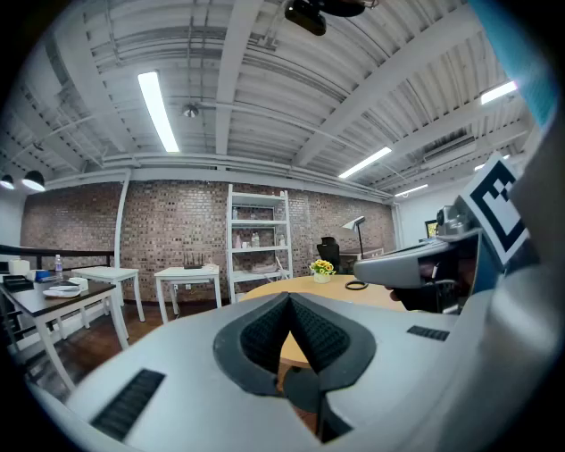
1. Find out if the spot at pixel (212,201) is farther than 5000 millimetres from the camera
No.
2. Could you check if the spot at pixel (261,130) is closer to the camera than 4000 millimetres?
Yes.
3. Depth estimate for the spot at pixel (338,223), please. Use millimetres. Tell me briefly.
In camera coordinates, the spot at pixel (338,223) has a depth of 3704 millimetres.
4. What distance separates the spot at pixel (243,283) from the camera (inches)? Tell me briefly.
In camera coordinates, the spot at pixel (243,283) has a depth of 96.9 inches.
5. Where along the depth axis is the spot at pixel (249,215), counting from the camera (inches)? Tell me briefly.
Along the camera's viewing axis, the spot at pixel (249,215) is 107.1 inches out.
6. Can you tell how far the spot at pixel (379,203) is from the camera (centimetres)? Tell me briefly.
Measured from the camera, the spot at pixel (379,203) is 493.6 centimetres away.
